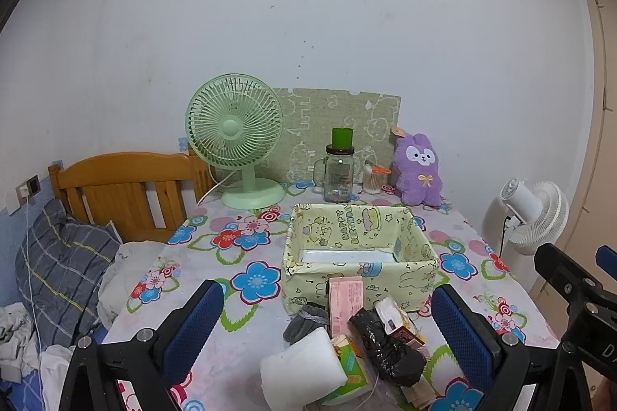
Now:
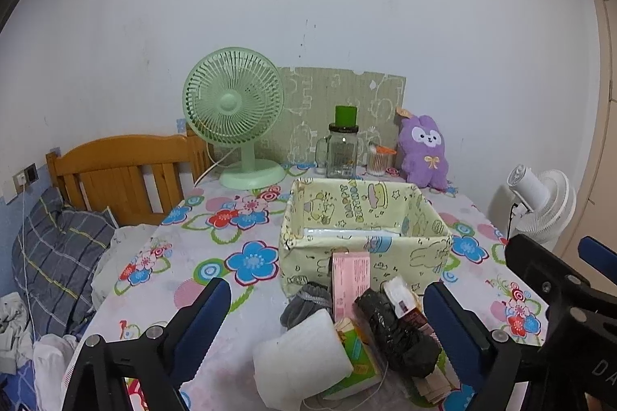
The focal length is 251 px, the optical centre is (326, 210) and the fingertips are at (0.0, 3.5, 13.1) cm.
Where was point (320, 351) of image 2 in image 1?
[319, 363]
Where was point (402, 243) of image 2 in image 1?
[392, 268]
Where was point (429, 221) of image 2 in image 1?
[418, 244]
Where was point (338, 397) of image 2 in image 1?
[335, 403]
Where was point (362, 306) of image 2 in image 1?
[356, 324]
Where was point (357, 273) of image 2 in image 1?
[351, 295]
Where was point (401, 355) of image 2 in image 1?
[390, 367]
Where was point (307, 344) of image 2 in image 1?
[307, 358]
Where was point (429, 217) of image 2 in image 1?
[419, 241]
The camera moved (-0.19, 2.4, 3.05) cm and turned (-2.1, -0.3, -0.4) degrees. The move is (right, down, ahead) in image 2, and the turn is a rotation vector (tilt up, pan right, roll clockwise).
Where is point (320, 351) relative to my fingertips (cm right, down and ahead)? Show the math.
Same point in image 1: (319, 363)
Lens distortion: too large to triangulate
Estimated depth: about 18.6 cm
Right of the camera: about -0.5 cm
Down from the camera: about 11.7 cm
Offset = (right, down, depth) - fingertips = (-0.5, 11.7, 18.6) - (0.0, 3.5, 13.1) = (-0.5, 8.2, 5.5) cm
Between the fingers? no
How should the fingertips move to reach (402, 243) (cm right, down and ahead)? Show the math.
Same point in image 1: (392, 268)
Lens distortion: too large to triangulate
Estimated depth: about 25.5 cm
Right of the camera: about 8.1 cm
Down from the camera: about 3.5 cm
Offset = (right, down, depth) - fingertips = (8.1, 3.5, 25.5) - (0.0, 3.5, 13.1) = (8.1, 0.0, 12.4) cm
Between the fingers? no
